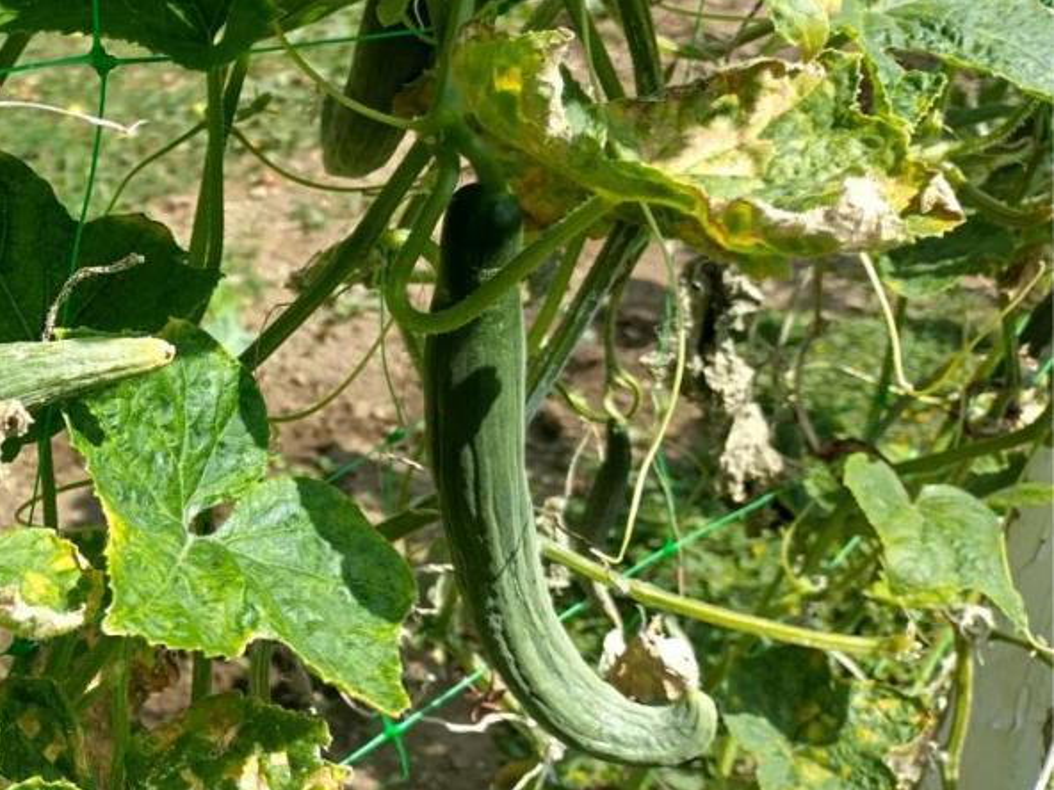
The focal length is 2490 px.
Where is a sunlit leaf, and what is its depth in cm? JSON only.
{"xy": [246, 532], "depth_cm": 96.6}
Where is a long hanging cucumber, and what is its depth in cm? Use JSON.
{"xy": [510, 509], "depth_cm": 105.1}
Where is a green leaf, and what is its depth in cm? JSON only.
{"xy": [711, 152], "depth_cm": 96.5}
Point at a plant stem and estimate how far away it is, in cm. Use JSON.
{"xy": [721, 611], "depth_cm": 123.5}
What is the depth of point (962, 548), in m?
1.288
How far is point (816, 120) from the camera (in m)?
0.972
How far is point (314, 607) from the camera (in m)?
0.938
